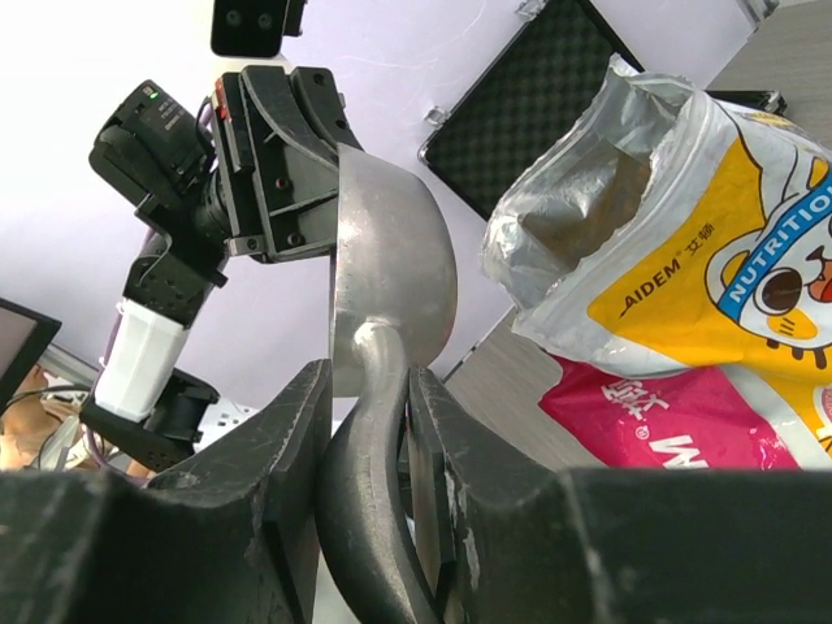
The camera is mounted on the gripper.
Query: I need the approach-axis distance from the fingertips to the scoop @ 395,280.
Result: 3.1 centimeters.
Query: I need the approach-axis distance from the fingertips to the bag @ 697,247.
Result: 11.0 centimeters.
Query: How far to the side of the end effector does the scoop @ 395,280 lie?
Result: Right by 0.8 centimeters.
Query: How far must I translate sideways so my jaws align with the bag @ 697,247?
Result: Right by 15.3 centimeters.
